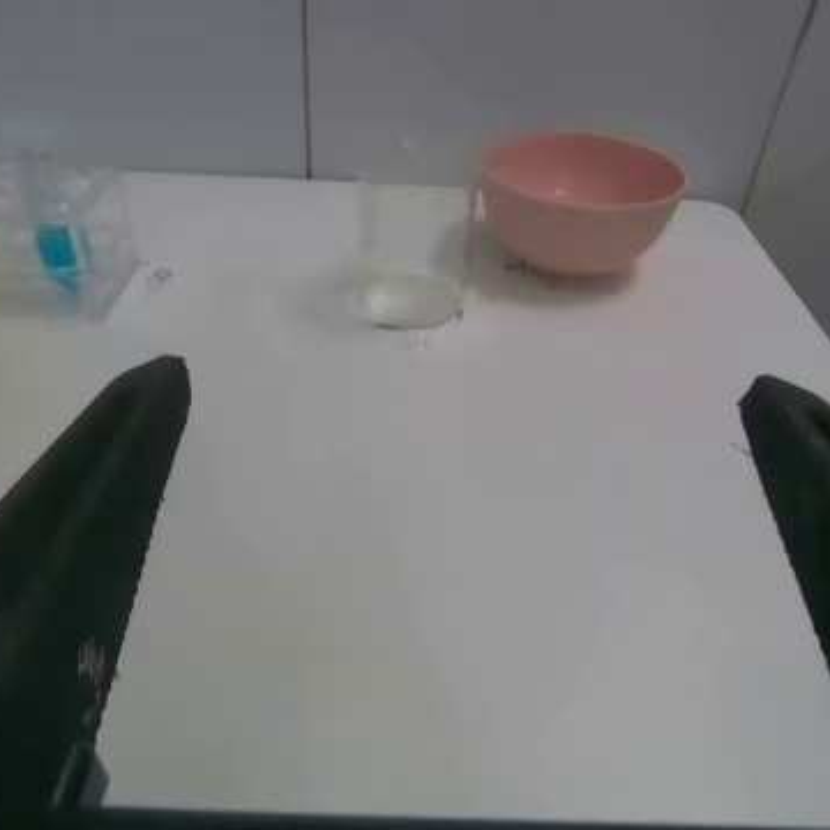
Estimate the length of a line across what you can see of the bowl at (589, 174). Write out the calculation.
Real span ≈ 12.7 cm
Edges: (481, 196), (672, 212)
Span in pixels = sqrt((672 - 481)^2 + (212 - 196)^2) = 192 px
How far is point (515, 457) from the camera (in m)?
0.399
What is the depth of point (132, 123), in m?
0.661
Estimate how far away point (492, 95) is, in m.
0.633
